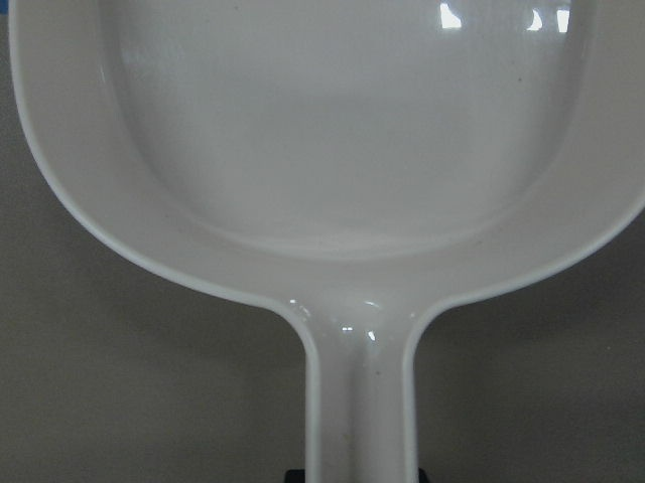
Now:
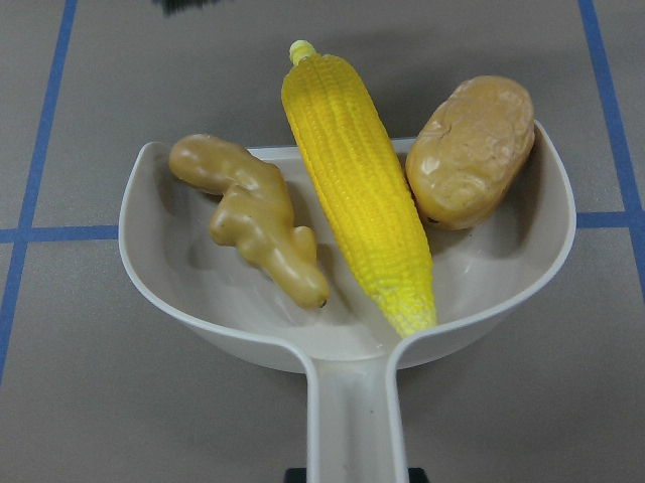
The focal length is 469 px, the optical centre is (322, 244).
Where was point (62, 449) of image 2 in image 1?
out of view
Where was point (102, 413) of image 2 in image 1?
out of view
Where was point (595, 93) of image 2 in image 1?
out of view
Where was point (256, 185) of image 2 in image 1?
out of view
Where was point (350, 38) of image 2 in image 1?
out of view
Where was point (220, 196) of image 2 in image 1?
out of view
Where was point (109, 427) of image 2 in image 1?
out of view
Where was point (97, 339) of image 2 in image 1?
out of view
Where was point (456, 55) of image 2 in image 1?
out of view
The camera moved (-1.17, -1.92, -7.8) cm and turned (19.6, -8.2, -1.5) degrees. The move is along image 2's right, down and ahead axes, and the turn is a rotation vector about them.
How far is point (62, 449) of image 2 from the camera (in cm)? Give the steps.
In image 1: out of view, so can't triangulate
Depth ≈ 27.1 cm
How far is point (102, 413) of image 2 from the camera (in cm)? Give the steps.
In image 1: out of view, so can't triangulate
Depth ≈ 27.6 cm
